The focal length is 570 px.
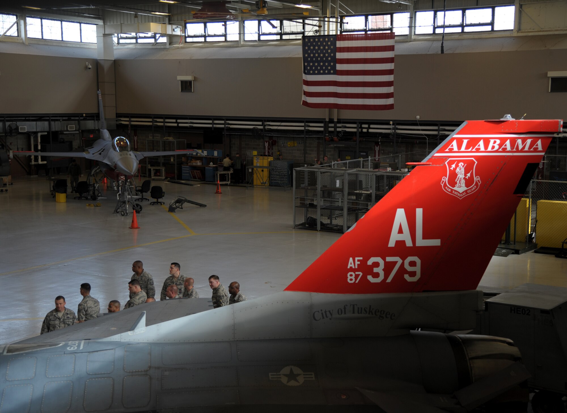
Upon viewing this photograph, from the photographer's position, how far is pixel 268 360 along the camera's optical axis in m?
5.84

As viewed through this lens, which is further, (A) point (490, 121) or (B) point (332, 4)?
(B) point (332, 4)

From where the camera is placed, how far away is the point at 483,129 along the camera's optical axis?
589 centimetres

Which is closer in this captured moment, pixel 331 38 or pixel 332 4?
pixel 331 38

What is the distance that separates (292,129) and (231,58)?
19.5 feet

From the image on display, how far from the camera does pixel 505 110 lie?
2762cm

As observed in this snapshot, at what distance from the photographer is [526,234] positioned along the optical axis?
19.1 m

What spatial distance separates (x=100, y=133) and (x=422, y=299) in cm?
2807

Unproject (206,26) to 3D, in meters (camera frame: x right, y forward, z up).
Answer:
(-5.19, 38.34, 12.09)

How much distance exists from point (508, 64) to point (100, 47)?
2676 centimetres

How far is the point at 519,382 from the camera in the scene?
18.1 feet

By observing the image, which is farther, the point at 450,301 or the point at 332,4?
the point at 332,4

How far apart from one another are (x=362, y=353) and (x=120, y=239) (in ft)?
51.6

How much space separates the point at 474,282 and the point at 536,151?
4.96ft

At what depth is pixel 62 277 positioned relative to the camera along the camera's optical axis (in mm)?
15547

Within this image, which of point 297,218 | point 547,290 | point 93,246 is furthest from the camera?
point 297,218

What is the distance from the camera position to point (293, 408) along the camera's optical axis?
536 centimetres

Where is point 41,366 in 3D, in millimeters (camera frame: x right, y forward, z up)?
(-2418, 5680, -1591)

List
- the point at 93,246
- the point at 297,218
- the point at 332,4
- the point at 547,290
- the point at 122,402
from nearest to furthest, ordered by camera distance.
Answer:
the point at 122,402 < the point at 547,290 < the point at 93,246 < the point at 297,218 < the point at 332,4

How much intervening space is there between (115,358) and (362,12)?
2988 cm

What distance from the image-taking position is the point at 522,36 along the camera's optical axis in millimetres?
28109

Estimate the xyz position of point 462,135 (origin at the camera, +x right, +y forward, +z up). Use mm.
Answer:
(1866, 5930, 739)

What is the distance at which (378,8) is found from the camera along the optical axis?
31797 millimetres
